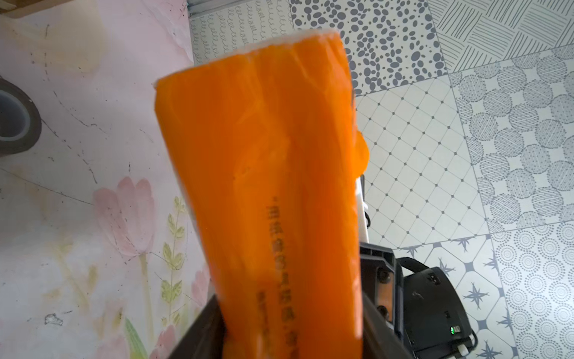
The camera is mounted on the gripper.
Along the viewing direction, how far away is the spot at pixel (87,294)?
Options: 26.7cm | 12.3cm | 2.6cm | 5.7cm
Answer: 26.7cm
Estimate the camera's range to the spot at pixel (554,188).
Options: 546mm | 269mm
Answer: 546mm
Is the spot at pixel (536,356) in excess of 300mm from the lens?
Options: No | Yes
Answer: Yes
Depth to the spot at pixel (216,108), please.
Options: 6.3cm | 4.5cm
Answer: 6.3cm
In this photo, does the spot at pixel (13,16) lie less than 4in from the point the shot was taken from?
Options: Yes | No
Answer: No
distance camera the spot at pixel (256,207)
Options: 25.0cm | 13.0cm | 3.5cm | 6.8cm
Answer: 6.8cm
